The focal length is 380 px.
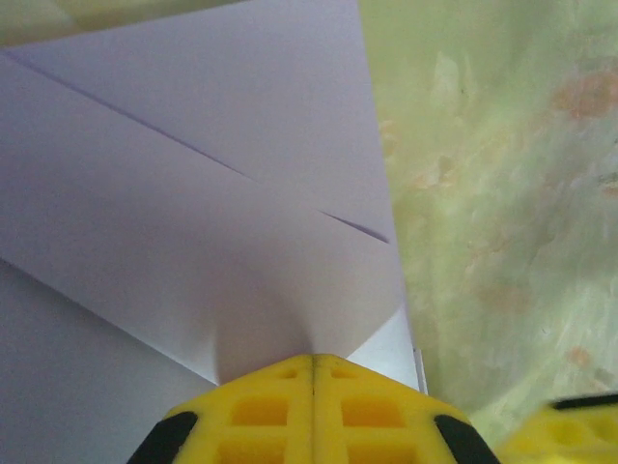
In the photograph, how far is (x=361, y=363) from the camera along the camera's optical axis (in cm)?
10.6

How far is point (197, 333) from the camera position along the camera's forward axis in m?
0.074

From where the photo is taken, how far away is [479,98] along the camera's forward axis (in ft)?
0.403

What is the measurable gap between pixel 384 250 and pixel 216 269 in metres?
0.049

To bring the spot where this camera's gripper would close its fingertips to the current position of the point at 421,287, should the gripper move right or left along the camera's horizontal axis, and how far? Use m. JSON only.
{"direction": "right", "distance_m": 0.035}

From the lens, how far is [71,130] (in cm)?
5.6

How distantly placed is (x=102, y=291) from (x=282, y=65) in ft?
0.176

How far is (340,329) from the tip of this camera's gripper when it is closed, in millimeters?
9

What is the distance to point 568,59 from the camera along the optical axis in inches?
6.32

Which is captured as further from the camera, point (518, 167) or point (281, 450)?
point (518, 167)

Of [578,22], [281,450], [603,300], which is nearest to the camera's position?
[281,450]

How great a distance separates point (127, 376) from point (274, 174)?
0.047 metres

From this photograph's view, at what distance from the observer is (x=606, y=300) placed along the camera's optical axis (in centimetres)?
27.0

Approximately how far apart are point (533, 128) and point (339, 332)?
4.66 inches

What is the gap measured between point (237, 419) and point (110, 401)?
2.2cm

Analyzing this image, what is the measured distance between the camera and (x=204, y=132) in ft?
0.224

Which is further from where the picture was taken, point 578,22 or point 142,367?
point 578,22

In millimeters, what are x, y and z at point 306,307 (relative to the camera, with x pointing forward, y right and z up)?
(90, -1, -18)

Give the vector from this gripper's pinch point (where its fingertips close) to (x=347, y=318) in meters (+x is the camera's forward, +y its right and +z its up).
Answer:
(0.004, 0.009, 0.007)

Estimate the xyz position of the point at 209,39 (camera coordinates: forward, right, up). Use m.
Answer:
(0.066, -0.017, 0.034)

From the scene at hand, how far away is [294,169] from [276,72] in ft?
0.064

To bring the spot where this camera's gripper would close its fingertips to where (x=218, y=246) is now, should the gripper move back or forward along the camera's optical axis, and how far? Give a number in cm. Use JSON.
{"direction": "back", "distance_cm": 2.1}

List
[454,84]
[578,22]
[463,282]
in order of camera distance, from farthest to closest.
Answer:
[578,22] → [463,282] → [454,84]

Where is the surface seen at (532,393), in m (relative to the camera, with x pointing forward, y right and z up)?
(0.203, 0.121, -0.088)

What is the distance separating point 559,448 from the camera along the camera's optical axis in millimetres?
118

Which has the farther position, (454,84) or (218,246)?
(454,84)

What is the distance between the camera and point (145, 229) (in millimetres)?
65
